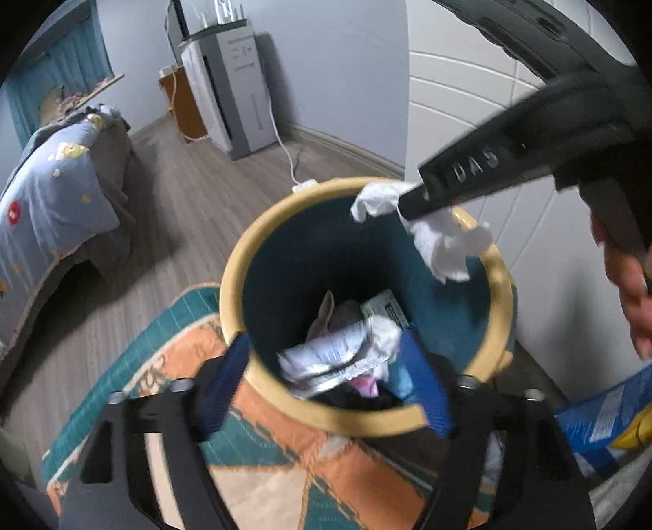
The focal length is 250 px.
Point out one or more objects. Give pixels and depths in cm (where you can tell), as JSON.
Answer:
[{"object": "foil packet", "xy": [330, 358]}, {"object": "bin", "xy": [236, 281], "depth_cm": 21.3}]

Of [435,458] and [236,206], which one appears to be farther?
[236,206]

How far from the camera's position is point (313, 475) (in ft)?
0.428

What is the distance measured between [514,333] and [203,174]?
1118 millimetres

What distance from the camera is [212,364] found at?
0.257 feet

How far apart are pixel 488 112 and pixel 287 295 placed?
352mm

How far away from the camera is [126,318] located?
521mm

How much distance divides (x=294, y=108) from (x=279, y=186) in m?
0.383

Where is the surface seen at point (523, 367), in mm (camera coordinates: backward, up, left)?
(-342, -188, -376)

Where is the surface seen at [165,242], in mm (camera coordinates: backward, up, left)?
(-682, 85, 515)

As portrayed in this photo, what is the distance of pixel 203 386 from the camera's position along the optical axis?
2.62 inches

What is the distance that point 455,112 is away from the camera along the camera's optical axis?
266mm

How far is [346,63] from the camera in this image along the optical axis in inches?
20.09

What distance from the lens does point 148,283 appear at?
1.922 ft

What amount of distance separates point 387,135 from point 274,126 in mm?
600

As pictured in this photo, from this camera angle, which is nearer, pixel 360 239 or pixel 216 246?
pixel 360 239

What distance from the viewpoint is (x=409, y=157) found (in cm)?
40.1

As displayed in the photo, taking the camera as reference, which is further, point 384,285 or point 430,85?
point 384,285
